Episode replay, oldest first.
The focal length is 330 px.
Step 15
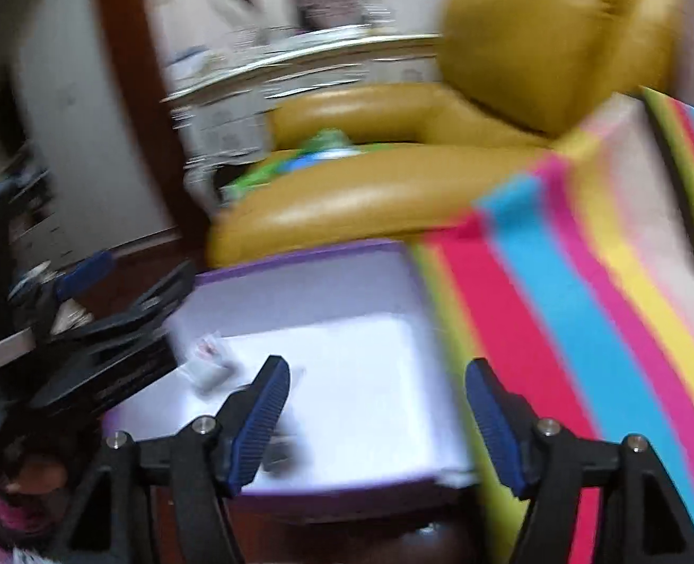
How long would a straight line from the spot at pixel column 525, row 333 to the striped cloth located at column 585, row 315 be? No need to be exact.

Roughly 6 cm

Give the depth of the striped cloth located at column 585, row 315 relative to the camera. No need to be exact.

Roughly 22 cm

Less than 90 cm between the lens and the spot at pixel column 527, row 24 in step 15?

Yes

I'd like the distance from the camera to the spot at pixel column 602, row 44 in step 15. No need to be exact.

Roughly 27 cm

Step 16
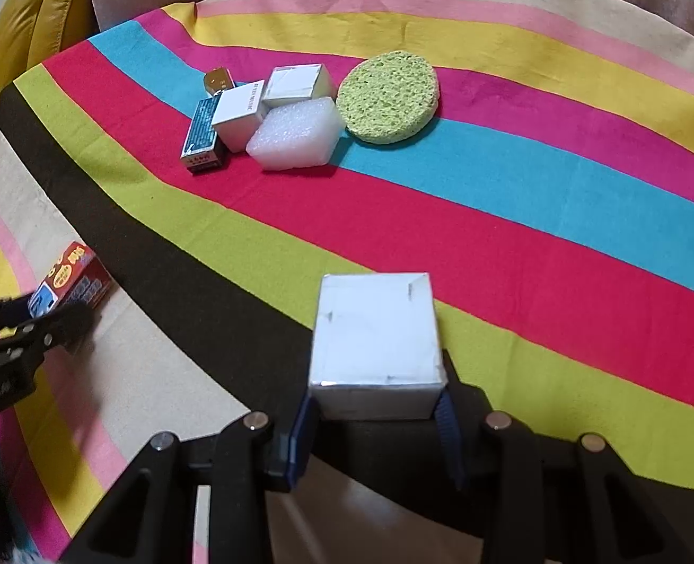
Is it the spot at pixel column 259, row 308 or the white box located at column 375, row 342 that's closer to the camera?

The white box located at column 375, row 342

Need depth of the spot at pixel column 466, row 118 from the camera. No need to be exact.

Roughly 20 cm

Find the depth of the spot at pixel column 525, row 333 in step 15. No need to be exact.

Roughly 22 cm

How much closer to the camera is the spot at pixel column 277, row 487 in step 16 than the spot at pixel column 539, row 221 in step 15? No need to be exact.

21 cm

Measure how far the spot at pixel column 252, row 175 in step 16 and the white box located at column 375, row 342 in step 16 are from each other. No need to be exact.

Roughly 18 cm

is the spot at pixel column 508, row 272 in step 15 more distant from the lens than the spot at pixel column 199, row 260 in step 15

No

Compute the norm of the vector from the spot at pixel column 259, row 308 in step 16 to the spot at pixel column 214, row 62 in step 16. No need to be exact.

Roughly 32 cm

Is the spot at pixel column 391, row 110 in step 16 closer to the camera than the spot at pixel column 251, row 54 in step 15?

Yes

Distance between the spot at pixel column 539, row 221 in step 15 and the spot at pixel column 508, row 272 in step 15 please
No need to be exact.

Roughly 7 cm

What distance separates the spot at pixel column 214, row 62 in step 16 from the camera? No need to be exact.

Roughly 29 cm

